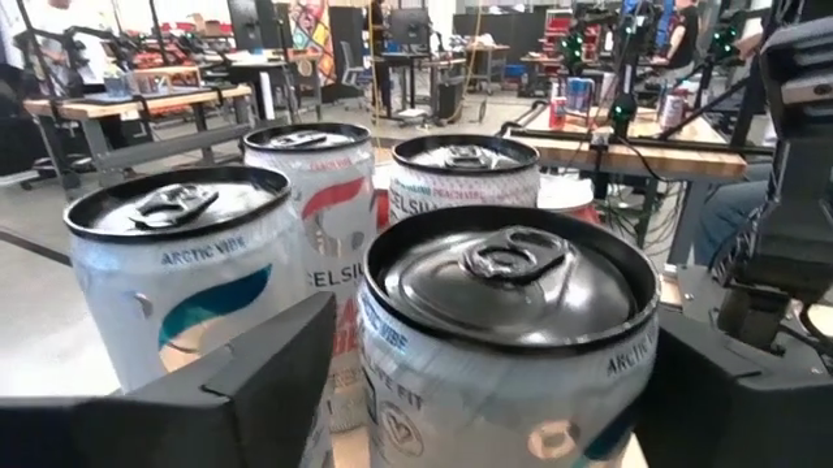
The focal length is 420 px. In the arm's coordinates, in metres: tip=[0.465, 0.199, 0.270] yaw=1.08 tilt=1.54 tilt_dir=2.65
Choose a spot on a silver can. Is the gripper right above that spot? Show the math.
Silver can: at (508, 325)
Spot straight below the gripper: (458, 310)
Offset right in the image: about 0.005 m
Offset up in the image: about -0.035 m
Image right, in the arm's axes = (cos(yaw), sin(yaw)) = (cos(1.08), sin(1.08)) = (0.471, 0.882)
Image up, in the arm's axes = (-sin(yaw), cos(yaw)) = (-0.882, 0.471)
Move = offset right * image right + offset up * image up = 0.005 * (0.471, 0.882) + (-0.035) * (-0.882, 0.471) = (0.033, -0.012) m
Goal = tip + move = (0.465, 0.199) + (0.033, -0.012) = (0.498, 0.187) m
Distance to move = sqrt(0.033^2 + (-0.012)^2) = 0.035 m
Lined up (within 0.02 m)? 0.035 >= 0.02, so no
